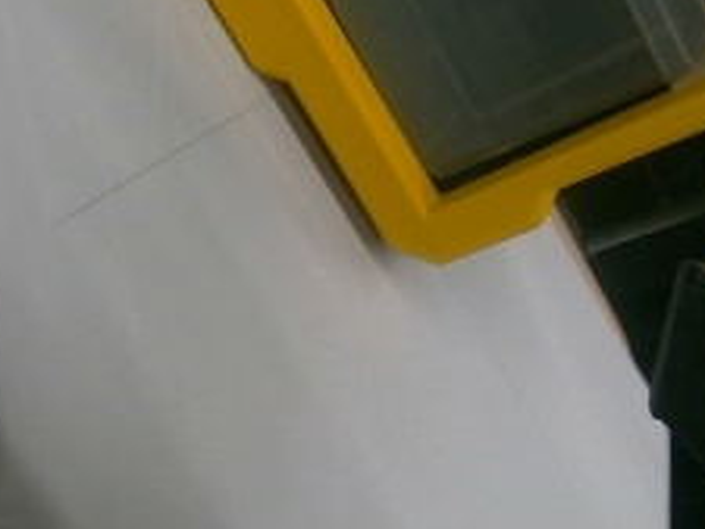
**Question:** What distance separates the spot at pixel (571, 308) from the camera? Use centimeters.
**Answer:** Looks like 36.2 cm.

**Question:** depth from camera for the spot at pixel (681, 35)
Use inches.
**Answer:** It's roughly 6.4 in from the lens.

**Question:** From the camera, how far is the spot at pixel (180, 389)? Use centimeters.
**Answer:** Maybe 13.6 cm.

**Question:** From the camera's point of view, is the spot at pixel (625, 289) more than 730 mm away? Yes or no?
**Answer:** Yes

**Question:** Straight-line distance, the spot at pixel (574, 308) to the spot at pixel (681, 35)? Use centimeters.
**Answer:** They're about 22.2 cm apart.

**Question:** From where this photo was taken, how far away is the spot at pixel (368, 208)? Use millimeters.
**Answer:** Around 205 mm.

